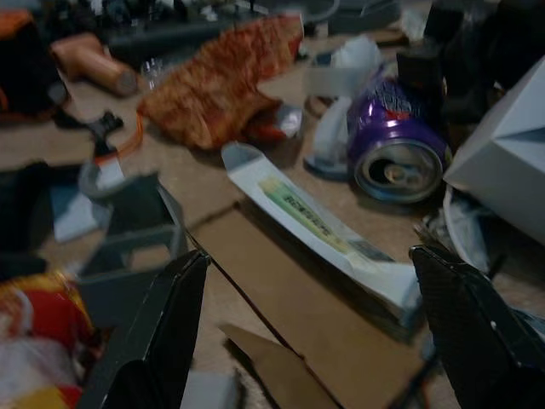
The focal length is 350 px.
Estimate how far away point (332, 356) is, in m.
0.158
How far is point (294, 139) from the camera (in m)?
0.301
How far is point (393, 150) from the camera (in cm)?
21.4
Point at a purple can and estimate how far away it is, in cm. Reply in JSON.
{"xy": [398, 157], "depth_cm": 21.5}
